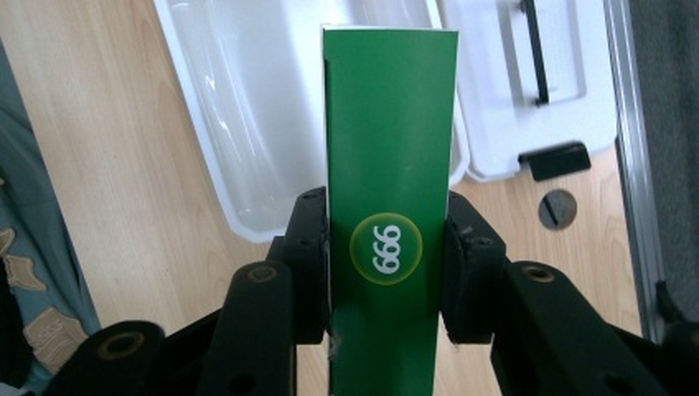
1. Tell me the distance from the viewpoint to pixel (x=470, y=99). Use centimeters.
35.7cm.
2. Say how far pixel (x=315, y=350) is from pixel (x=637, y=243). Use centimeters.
41.4cm.
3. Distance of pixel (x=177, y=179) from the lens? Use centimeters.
35.7cm.
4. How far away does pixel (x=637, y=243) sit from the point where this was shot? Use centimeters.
44.2cm.
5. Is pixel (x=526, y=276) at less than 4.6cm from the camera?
No.
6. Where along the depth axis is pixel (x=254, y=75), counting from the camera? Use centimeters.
35.5cm.
